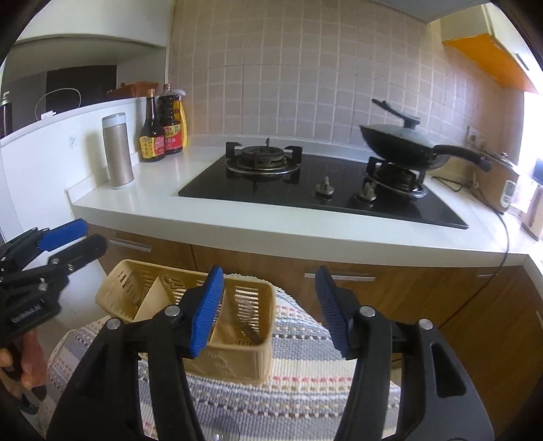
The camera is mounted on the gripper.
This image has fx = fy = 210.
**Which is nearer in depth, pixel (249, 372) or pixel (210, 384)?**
Pixel (249, 372).

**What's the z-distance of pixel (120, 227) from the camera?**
Approximately 15 inches.

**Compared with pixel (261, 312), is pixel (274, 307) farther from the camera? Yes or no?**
No.

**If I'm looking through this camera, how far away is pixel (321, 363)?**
Approximately 9 inches.

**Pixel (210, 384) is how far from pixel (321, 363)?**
Approximately 6 inches.

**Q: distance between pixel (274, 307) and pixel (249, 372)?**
Approximately 4 inches.

